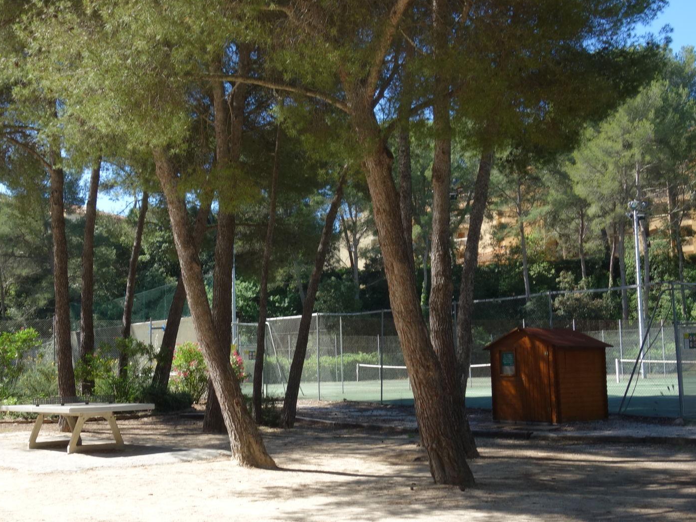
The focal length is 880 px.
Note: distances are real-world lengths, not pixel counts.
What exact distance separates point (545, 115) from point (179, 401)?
10.9m

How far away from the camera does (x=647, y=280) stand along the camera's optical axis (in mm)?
41389

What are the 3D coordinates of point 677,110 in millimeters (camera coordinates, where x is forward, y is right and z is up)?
(43852, 15931, 7276)

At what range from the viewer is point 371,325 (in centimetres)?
3684

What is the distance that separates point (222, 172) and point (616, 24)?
18.1 ft

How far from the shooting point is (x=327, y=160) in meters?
9.68

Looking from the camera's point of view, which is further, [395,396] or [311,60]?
[395,396]

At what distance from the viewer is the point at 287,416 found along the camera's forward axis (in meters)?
15.4

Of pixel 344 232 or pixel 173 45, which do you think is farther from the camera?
pixel 344 232

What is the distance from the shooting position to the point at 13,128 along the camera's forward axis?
47.8ft

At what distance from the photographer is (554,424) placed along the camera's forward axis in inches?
578

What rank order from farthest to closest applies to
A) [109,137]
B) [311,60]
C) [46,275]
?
[46,275]
[109,137]
[311,60]

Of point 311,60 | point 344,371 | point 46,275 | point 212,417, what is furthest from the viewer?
point 46,275

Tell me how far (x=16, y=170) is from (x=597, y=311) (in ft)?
105

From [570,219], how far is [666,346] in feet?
65.2

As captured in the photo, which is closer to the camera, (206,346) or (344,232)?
(206,346)

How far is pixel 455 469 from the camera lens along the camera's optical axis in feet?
27.8

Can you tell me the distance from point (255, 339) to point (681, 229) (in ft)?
93.1

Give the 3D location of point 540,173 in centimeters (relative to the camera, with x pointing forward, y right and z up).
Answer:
(4651, 994, 450)

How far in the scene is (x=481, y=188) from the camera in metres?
12.0

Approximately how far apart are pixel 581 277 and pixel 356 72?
138 feet

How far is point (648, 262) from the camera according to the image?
44.0m

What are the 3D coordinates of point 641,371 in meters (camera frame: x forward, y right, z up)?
(27.26, 8.92, -3.35)
